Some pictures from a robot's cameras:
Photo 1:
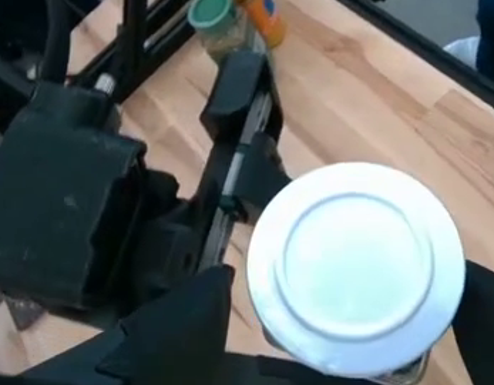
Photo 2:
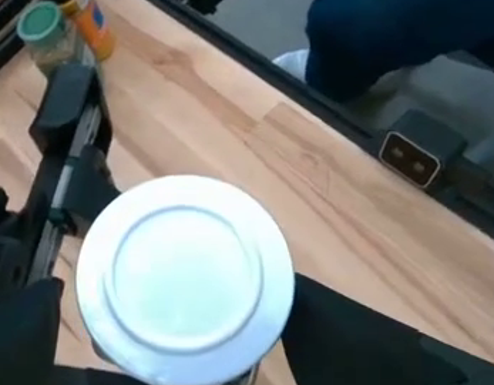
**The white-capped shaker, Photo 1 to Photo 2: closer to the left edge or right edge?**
Left edge.

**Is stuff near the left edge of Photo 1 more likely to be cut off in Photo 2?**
Yes.

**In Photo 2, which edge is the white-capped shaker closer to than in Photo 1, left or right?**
Left.

